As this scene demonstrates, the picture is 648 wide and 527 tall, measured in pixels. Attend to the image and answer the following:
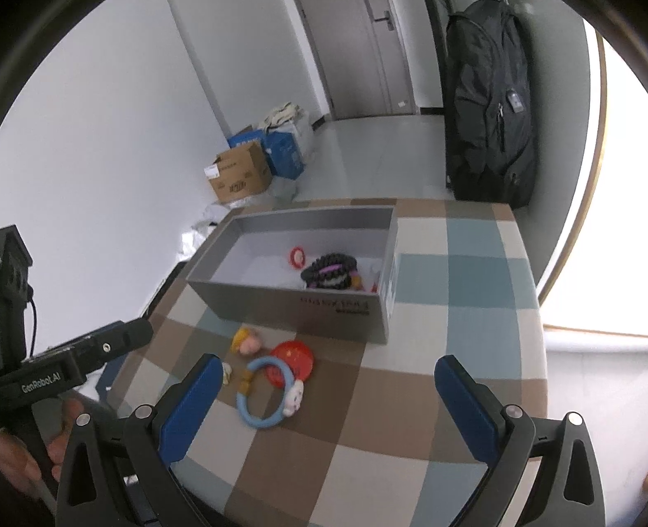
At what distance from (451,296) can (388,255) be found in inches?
3.00

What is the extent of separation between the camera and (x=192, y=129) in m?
1.005

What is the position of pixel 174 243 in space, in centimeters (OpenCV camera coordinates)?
(-68.4, -10.4, 101.7)

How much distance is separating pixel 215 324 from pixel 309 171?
1.389m

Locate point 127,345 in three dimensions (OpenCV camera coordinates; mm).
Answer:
(-120, 46, 113)

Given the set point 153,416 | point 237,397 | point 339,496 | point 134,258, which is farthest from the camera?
point 134,258

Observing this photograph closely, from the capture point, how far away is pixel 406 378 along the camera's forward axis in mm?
161

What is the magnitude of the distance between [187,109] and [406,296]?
1.308 metres

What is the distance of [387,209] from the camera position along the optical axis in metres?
0.208

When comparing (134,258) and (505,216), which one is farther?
(134,258)

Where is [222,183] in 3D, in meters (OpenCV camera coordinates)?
(-0.479, -0.388, 1.101)

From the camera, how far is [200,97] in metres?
0.990

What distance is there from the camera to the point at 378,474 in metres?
0.117

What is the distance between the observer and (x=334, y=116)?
7.423 ft

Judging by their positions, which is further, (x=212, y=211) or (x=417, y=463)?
(x=212, y=211)

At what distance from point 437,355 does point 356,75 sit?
2.503 meters

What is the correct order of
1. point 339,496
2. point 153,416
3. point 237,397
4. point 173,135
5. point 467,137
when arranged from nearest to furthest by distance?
point 153,416
point 339,496
point 237,397
point 467,137
point 173,135

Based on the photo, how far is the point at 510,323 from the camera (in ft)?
0.526

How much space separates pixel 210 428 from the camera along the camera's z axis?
16.4 centimetres

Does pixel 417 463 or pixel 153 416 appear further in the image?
pixel 417 463

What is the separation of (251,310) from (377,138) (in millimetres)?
1785

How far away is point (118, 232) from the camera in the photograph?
756 mm

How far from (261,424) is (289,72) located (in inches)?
90.19
